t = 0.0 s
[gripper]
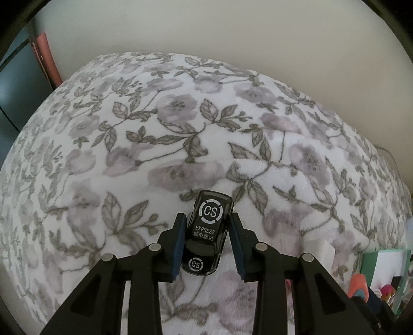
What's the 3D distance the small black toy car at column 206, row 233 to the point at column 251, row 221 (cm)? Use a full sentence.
The estimated distance from the point at column 251, row 221 to the small black toy car at column 206, row 233 is 6.2 centimeters.
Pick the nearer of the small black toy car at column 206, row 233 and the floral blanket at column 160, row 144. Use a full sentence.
Between the small black toy car at column 206, row 233 and the floral blanket at column 160, row 144, the one that comes first in depth is the small black toy car.
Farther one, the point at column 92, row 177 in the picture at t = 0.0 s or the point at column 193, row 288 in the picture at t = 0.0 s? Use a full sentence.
Of the point at column 92, row 177 in the picture at t = 0.0 s and the point at column 193, row 288 in the picture at t = 0.0 s, the one farther from the camera is the point at column 92, row 177 in the picture at t = 0.0 s.
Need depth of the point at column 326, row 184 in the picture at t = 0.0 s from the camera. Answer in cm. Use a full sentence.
The z-distance from the camera to the point at column 326, row 184 in the picture at t = 0.0 s is 17.0 centimeters.
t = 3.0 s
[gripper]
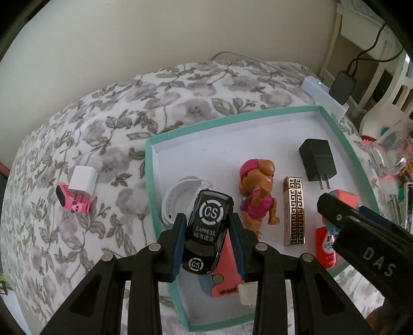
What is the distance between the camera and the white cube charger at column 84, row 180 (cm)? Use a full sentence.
From the lens, the white cube charger at column 84, row 180 is about 18.3 centimeters away.
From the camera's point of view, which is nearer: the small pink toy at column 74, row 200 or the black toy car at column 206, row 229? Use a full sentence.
Checking the small pink toy at column 74, row 200 against the black toy car at column 206, row 229, the one with less depth is the black toy car.
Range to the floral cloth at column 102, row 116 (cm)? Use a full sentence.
Relative to the camera, the floral cloth at column 102, row 116 sits at a depth of 27.2 centimeters.
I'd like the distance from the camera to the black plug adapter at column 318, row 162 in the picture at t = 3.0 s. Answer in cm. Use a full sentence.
The range from the camera to the black plug adapter at column 318, row 162 in the picture at t = 3.0 s is 16.1 centimeters.
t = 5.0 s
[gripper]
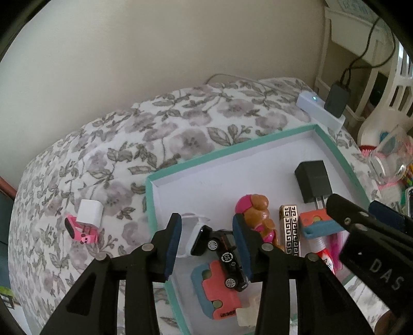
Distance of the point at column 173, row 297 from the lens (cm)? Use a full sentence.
The camera's distance to the point at column 173, row 297 comes out to 13.4 centimeters.
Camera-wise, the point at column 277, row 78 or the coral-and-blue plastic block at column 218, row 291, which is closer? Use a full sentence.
Out of the point at column 277, row 78 and the coral-and-blue plastic block at column 218, row 291, closest to the camera is the coral-and-blue plastic block at column 218, row 291.
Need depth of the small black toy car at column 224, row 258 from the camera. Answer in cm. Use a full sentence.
Relative to the camera, the small black toy car at column 224, row 258 sits at a depth of 14.0 centimeters.
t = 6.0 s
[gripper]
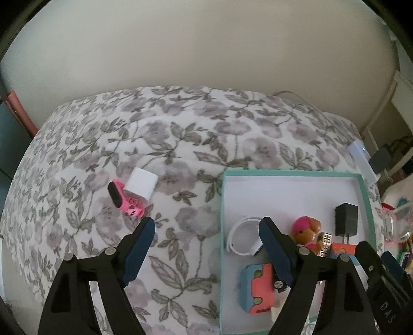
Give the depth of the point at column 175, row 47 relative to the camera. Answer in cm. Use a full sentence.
Relative to the camera, the point at column 175, row 47 sits at a depth of 31.6 centimeters.
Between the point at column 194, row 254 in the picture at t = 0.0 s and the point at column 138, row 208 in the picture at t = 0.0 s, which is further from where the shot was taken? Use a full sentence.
Checking the point at column 138, row 208 in the picture at t = 0.0 s against the point at column 194, row 254 in the picture at t = 0.0 s, the farther from the camera turns out to be the point at column 138, row 208 in the picture at t = 0.0 s.
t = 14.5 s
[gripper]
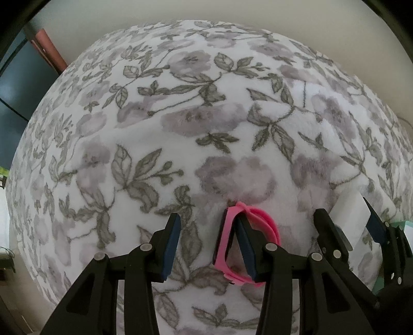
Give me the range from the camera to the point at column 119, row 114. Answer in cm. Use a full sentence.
Relative to the camera, the point at column 119, row 114 sits at a depth of 16.5 centimeters.
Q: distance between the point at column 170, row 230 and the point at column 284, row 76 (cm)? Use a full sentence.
The point at column 170, row 230 and the point at column 284, row 76 sit about 22.0 centimeters from each other.
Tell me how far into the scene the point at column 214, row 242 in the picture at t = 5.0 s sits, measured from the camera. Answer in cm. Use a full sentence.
The distance from the camera to the point at column 214, row 242 in the picture at t = 5.0 s is 14.8 centimeters.
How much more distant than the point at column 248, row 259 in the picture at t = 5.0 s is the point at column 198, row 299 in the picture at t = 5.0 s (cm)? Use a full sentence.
Along the optical axis, the point at column 198, row 299 in the picture at t = 5.0 s lies beyond the point at column 248, row 259 in the picture at t = 5.0 s by 6.3 centimeters.
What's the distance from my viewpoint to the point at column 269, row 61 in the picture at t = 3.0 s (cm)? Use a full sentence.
The distance from the camera to the point at column 269, row 61 in the picture at t = 3.0 s is 32.2 centimeters.
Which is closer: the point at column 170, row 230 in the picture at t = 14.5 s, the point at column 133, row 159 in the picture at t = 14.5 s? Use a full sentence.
Depth-wise, of the point at column 170, row 230 in the picture at t = 14.5 s and the point at column 133, row 159 in the picture at t = 14.5 s, the nearer is the point at column 170, row 230 in the picture at t = 14.5 s.
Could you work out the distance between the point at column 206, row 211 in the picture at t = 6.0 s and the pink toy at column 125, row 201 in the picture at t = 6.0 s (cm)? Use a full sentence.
The actual distance between the point at column 206, row 211 in the picture at t = 6.0 s and the pink toy at column 125, row 201 in the picture at t = 6.0 s is close to 11.4 centimeters.
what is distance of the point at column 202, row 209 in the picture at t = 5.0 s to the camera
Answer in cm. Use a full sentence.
Judging by eye, the point at column 202, row 209 in the picture at t = 5.0 s is 20.2 centimeters from the camera.
